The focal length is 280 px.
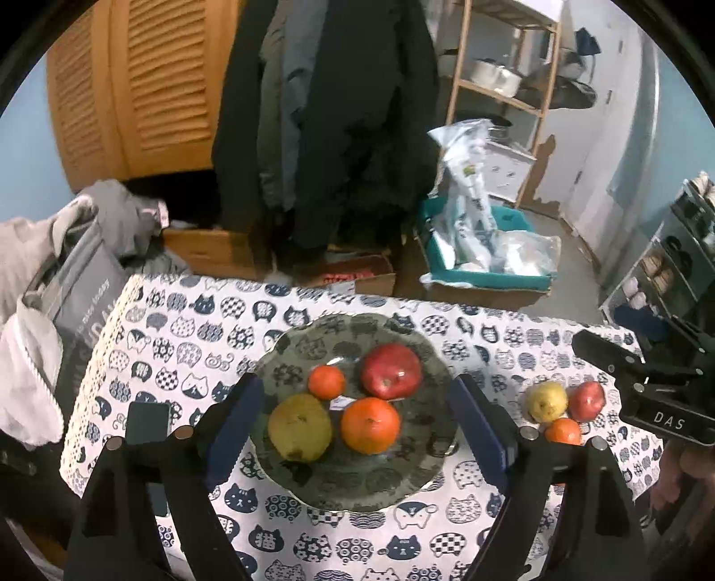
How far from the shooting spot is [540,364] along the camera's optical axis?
1.257 feet

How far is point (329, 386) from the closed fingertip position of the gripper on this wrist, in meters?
0.194

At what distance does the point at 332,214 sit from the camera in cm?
53.8

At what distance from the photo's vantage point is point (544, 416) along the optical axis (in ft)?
0.950

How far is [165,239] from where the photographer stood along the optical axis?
0.720 meters

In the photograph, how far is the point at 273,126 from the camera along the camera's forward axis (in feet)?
1.350

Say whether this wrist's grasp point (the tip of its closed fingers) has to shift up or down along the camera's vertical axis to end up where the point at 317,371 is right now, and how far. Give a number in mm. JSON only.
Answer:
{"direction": "down", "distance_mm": 48}

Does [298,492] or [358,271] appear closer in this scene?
[298,492]

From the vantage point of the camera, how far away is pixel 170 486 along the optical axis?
49 millimetres

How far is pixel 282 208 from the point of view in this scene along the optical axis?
562 mm

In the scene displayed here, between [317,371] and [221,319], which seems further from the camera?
[221,319]

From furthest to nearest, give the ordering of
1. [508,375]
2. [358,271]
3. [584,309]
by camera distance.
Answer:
[584,309] → [358,271] → [508,375]

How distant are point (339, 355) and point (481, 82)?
0.807 m

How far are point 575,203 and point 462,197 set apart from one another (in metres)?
1.643

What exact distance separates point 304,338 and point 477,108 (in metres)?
0.976

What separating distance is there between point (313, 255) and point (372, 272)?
19.0cm

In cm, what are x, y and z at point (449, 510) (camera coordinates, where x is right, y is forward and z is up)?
(10.7, 23.4, -23.9)

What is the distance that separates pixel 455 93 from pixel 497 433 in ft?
2.494

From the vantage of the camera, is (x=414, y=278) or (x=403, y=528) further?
(x=414, y=278)

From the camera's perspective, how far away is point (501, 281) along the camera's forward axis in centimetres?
54.3

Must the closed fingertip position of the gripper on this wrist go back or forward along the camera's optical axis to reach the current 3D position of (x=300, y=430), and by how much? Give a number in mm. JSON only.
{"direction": "forward", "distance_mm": 123}

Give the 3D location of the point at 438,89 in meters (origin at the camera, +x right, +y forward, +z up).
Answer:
(0.186, 0.459, 0.477)

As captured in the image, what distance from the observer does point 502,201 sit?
722 millimetres

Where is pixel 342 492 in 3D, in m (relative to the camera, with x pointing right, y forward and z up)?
(-0.015, 0.263, -0.221)

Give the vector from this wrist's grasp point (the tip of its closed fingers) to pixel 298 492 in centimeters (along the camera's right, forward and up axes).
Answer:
(-6.0, 10.4, -16.6)

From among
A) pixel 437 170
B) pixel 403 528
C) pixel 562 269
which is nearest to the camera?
pixel 403 528

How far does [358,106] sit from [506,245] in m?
0.447
